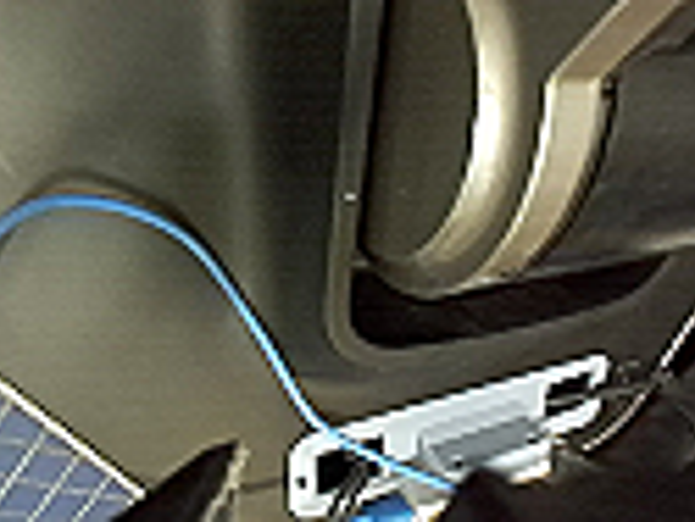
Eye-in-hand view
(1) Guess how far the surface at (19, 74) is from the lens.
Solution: Roughly 14.5 centimeters.
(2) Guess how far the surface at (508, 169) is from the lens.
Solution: Roughly 13.2 centimeters.
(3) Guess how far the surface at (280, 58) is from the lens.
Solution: Roughly 16.9 centimeters.
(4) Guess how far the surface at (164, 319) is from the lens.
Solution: Roughly 19.1 centimeters.
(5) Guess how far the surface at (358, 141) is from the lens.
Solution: Roughly 16.8 centimeters.
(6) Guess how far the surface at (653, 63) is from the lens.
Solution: Roughly 13.3 centimeters.
